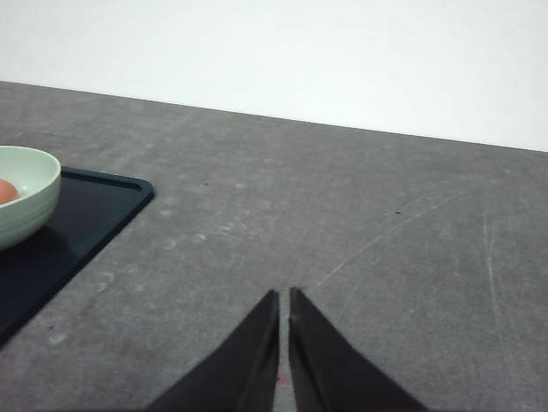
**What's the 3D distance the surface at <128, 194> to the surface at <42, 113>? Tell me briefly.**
My estimate is 32.3 cm.

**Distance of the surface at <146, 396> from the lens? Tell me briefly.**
Looks like 24.0 cm.

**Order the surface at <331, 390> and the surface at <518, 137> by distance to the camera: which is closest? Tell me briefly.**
The surface at <331, 390> is nearer.

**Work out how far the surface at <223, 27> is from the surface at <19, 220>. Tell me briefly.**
Roughly 48.2 cm.

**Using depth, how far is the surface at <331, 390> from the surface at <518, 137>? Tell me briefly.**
Looks like 73.7 cm.

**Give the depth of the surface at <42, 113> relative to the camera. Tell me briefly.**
64.5 cm, roughly.

